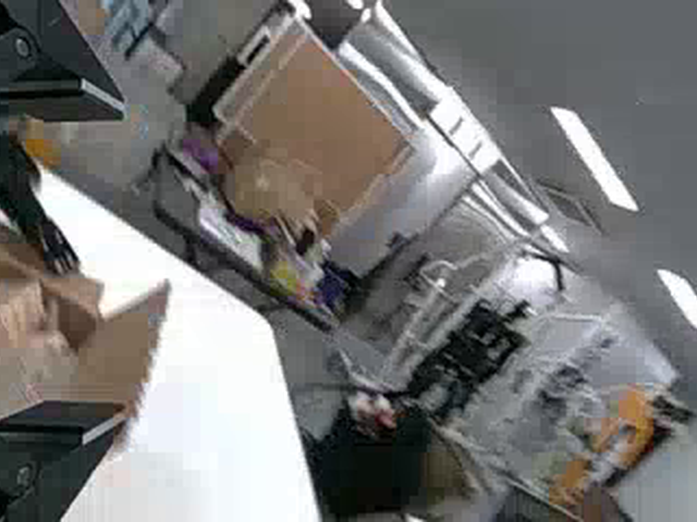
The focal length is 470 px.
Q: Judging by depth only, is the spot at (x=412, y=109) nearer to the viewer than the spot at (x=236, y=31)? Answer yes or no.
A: yes
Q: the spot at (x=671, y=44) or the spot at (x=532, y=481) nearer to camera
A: The spot at (x=671, y=44).
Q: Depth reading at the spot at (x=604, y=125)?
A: It's roughly 3.50 meters from the lens.
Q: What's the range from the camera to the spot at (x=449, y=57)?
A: Around 4.67 meters.
